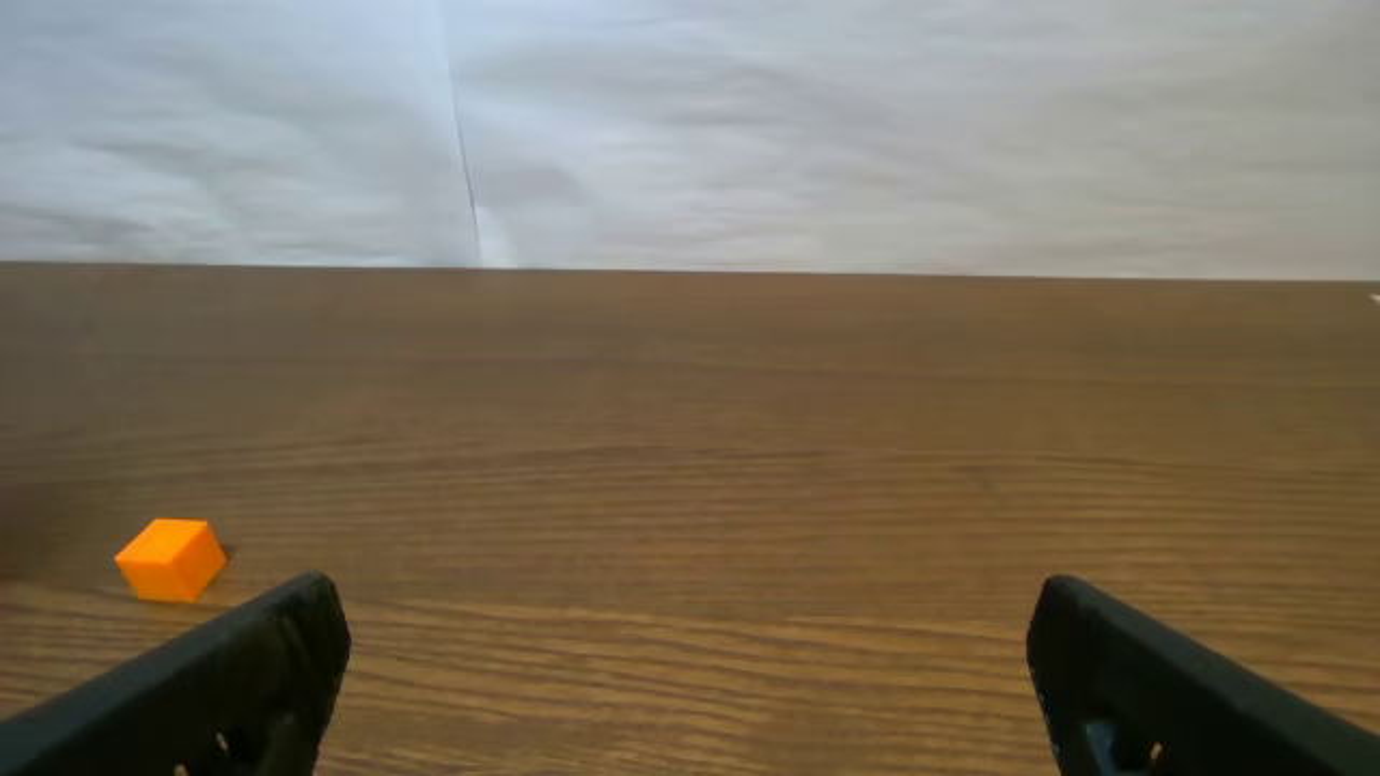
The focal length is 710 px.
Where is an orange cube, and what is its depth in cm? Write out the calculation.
Position in the image: (169, 561)
Endpoints: (144, 529), (202, 590)
Span in the image = √((202 - 144)² + (590 - 529)²) = 84 px
Actual span ≈ 3.9 cm
Depth = focal length · actual span / span in the image = 710 · 3.9 / 84 = 33.0 cm
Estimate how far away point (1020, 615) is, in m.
0.312
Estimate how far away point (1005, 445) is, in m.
0.419
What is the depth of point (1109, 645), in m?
0.079
